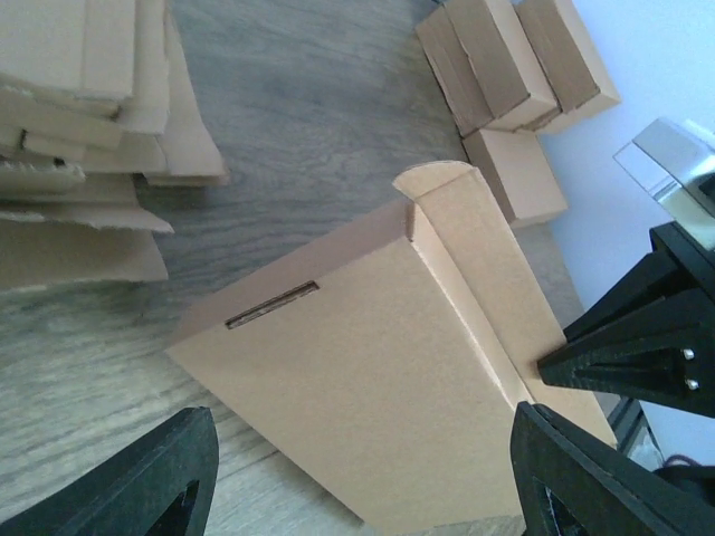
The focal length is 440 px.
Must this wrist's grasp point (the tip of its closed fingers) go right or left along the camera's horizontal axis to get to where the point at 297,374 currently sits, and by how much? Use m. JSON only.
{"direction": "left", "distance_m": 0.030}

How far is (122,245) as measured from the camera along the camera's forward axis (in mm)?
238

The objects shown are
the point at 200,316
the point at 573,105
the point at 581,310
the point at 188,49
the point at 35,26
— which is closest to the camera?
the point at 200,316

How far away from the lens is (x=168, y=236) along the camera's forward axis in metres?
0.283

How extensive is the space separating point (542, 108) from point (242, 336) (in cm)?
56.8

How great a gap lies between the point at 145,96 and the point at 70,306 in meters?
0.135

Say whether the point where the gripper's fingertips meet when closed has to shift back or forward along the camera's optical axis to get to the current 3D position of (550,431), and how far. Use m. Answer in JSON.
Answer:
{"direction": "back", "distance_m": 0.019}

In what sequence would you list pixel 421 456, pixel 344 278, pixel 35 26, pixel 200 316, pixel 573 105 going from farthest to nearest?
pixel 573 105 > pixel 35 26 > pixel 421 456 > pixel 200 316 > pixel 344 278

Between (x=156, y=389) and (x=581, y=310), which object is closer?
(x=156, y=389)

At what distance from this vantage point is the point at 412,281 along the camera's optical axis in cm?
16.4

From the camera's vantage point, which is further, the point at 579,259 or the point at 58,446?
the point at 579,259

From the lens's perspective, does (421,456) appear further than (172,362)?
No

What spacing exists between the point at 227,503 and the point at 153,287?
0.134 m

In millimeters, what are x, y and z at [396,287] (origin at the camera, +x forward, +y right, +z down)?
(166, 13, 6)

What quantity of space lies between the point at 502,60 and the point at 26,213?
1.824 ft

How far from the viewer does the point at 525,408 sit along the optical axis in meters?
0.089

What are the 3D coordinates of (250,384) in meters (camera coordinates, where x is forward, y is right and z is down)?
(0.207, -0.053, 0.053)

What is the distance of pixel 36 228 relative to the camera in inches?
8.42

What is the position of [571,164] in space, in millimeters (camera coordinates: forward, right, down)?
(727, 350, -179)

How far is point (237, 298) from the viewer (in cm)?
19.9

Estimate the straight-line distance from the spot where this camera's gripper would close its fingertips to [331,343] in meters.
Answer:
0.092

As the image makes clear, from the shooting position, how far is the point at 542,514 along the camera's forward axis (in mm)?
80

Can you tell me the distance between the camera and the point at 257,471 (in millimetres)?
269

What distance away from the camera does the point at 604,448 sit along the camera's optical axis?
6.9 centimetres

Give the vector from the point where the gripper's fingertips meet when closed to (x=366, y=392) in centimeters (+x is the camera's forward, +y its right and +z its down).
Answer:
(10.8, 0.2, 2.1)

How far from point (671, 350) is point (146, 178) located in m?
0.296

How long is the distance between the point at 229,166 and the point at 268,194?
1.43 inches
